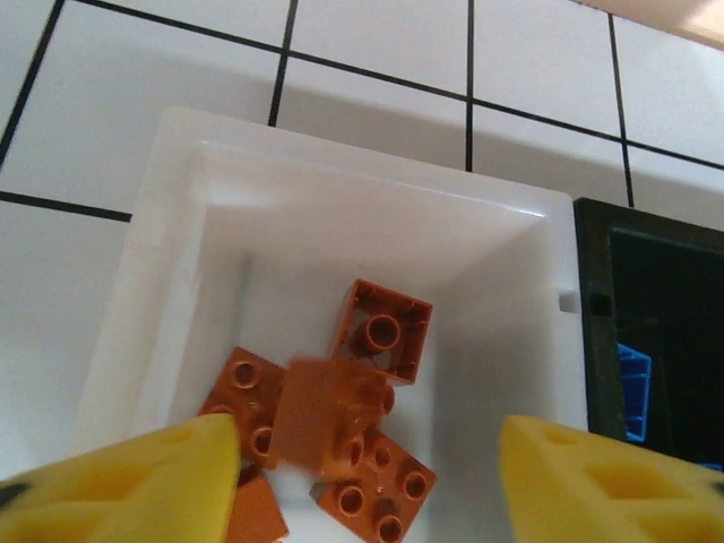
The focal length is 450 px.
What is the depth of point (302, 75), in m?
0.218
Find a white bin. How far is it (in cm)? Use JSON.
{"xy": [257, 223], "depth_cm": 15.2}
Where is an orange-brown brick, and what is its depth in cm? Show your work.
Pixel: (333, 401)
Edges: (318, 476), (346, 362)
Size in the image = √((346 - 318)² + (476 - 362)²) = 117 px
True size ≈ 3.6 cm
Distance from the camera = focal length · true size / size in the image = 450 · 3.6 / 117 = 13.8 cm
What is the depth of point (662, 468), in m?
0.068
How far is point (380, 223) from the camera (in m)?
0.146
